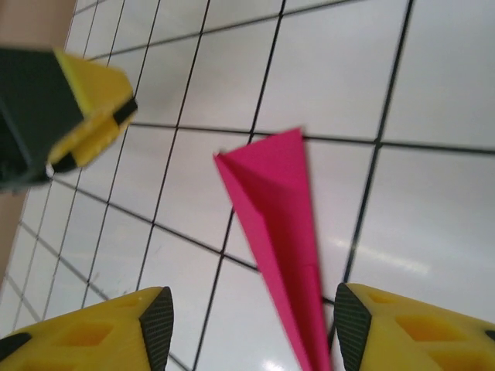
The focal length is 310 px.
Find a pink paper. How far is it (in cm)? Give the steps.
Pixel: (264, 174)
Edge pixels: (256, 142), (327, 345)
Size in the image = sqrt((327 - 256)^2 + (345 - 142)^2) = 215 px
Physical size ≈ 14.7 cm
Depth = focal length * physical size / size in the image = 310 * 14.7 / 215 = 21.2 cm
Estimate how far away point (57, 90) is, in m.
0.150
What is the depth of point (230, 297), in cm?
23.3
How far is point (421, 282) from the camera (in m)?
0.157
